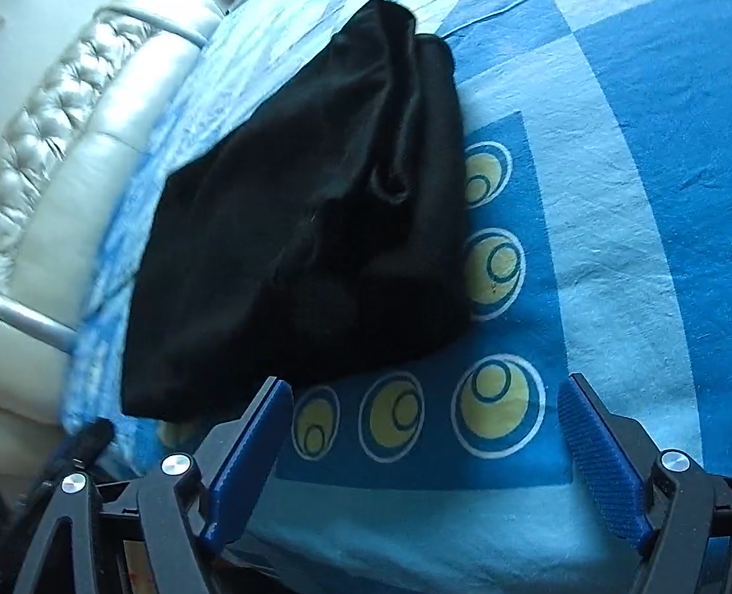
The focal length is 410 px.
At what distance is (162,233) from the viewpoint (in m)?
0.330

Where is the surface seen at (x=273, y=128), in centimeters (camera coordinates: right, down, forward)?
(-5.7, -9.7, 21.9)

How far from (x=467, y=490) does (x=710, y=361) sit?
0.093 m

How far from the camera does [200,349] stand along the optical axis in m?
0.203

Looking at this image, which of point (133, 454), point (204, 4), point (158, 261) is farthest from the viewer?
point (204, 4)

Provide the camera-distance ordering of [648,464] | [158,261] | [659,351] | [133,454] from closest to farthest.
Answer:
[648,464], [659,351], [158,261], [133,454]

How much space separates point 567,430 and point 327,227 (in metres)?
0.103

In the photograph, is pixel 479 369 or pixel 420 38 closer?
pixel 479 369

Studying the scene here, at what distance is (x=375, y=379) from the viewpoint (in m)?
0.179

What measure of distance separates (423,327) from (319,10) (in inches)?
21.36

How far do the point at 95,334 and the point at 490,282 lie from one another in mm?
834

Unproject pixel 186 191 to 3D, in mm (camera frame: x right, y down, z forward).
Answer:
(-163, -90, 326)

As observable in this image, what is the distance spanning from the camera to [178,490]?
0.233ft

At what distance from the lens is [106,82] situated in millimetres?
1093

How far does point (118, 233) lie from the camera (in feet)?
2.938

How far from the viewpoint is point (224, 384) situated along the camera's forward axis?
202 millimetres

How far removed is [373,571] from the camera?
0.141m

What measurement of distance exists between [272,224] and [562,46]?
177 millimetres

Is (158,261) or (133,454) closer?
(158,261)

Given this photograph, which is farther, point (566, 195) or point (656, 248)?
point (566, 195)

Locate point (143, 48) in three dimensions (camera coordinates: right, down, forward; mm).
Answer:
(-924, -938, 1188)

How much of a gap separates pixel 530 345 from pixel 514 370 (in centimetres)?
1.1

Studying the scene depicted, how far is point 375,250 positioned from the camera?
0.137 m
